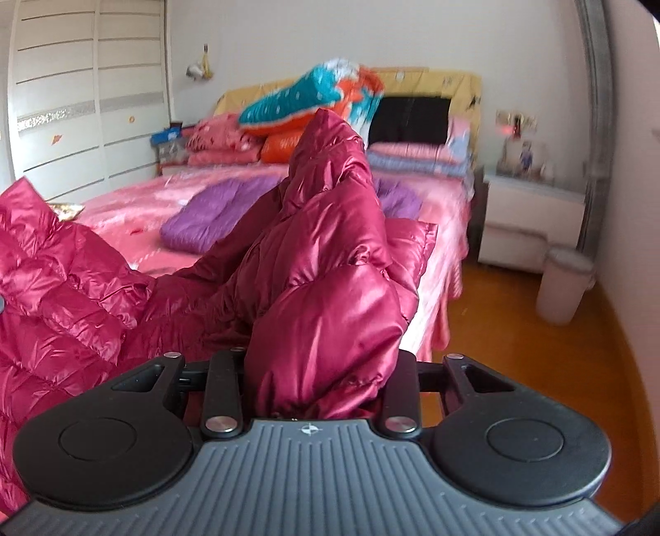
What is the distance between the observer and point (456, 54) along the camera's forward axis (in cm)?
123.0

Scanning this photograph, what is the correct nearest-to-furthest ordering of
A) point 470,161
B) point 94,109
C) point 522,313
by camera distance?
point 522,313, point 470,161, point 94,109

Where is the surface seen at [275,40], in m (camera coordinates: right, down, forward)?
(-0.321, -1.547, 1.665)

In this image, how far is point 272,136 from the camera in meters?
1.439

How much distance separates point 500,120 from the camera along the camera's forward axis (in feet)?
4.225

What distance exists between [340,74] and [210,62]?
1.547m

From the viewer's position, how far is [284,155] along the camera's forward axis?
1402 millimetres

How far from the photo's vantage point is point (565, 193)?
3.320 feet

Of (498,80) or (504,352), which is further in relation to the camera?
(498,80)

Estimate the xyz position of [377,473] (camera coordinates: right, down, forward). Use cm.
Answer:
(1.0, 3.8, 4.6)

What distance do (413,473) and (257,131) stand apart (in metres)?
1.591

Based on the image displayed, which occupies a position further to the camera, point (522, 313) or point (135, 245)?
point (522, 313)

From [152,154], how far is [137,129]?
11.61 inches

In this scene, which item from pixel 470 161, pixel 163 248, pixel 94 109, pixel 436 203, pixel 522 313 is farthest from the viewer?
pixel 94 109

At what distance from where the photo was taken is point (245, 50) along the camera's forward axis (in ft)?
5.905

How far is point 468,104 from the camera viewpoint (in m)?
1.269

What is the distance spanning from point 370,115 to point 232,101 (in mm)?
1230

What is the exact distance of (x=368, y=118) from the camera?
50.57 inches

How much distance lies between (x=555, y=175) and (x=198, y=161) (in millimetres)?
2108

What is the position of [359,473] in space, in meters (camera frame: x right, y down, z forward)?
(0.007, 0.038, 0.046)

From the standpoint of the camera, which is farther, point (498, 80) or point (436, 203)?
point (498, 80)

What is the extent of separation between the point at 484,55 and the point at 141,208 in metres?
1.765

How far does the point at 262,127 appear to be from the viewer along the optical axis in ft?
4.519
